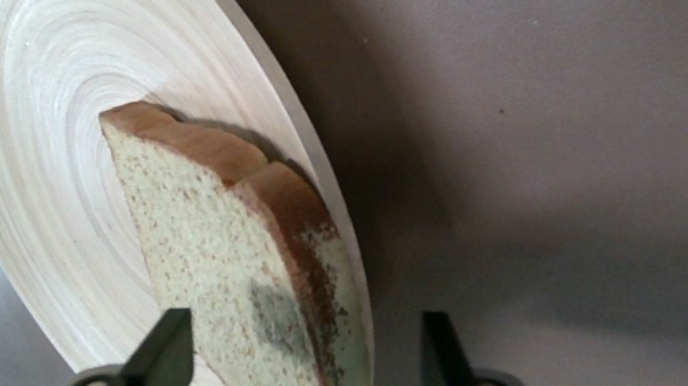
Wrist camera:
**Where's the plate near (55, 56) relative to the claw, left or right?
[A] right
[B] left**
[B]

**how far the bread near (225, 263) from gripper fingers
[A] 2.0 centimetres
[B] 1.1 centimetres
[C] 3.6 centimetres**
[C]

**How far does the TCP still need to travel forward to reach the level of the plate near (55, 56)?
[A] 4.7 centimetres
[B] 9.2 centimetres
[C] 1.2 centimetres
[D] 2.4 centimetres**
[B]

